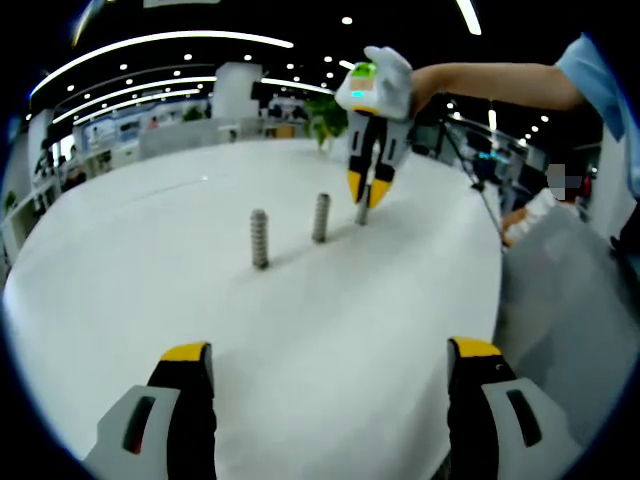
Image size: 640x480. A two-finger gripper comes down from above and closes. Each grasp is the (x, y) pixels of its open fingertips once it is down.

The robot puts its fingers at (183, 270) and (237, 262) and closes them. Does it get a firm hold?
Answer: No

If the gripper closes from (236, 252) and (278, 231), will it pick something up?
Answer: Yes

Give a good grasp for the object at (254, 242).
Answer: [[245, 260], [271, 228]]

